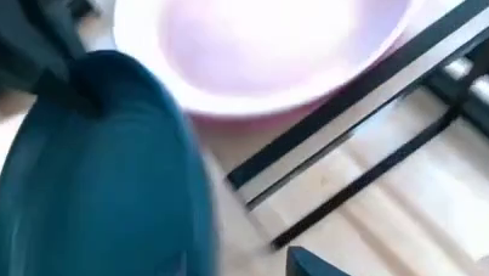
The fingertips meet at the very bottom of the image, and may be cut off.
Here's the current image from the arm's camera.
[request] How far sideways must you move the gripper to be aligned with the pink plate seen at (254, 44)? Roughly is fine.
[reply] My estimate is 26 mm to the right.
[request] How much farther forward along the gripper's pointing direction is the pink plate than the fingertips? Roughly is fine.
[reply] 199 mm ahead.
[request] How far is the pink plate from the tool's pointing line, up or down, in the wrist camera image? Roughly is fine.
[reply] 59 mm up.
